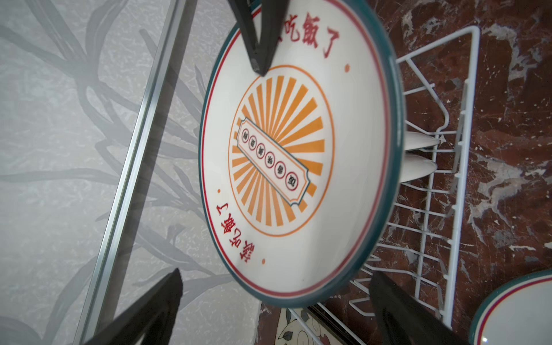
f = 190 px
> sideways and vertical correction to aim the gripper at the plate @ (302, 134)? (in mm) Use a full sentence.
The lateral and vertical move bringing the gripper in line with the plate @ (302, 134) is 19mm right and 51mm up.
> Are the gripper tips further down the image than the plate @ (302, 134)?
Yep.
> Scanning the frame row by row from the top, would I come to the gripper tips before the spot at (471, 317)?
Yep.
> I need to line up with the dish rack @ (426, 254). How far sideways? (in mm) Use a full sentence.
Lining my fingers up with the dish rack takes a sideways move of 204mm right.
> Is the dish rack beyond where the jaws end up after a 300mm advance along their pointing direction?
nope
